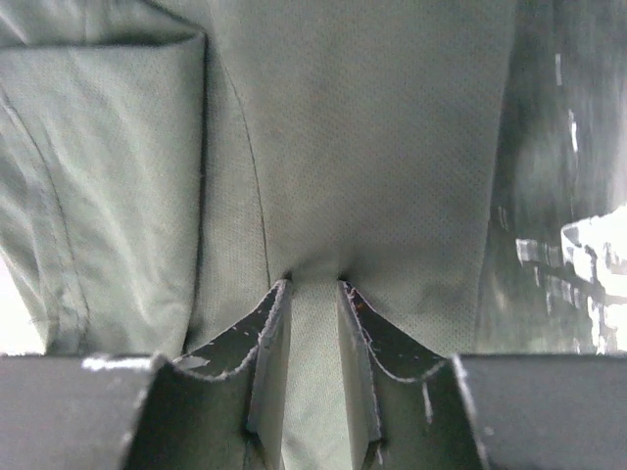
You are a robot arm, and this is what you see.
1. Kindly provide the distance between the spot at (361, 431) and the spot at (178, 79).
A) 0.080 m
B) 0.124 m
B)
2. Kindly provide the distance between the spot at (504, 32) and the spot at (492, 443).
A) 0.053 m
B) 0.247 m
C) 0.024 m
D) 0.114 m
D)
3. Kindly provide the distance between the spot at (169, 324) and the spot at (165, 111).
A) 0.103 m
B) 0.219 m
A)
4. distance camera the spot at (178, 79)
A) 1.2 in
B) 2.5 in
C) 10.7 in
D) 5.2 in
D)
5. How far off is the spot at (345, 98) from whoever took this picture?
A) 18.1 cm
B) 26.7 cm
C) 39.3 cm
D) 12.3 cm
D)
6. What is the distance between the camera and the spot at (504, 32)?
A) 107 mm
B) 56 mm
A)
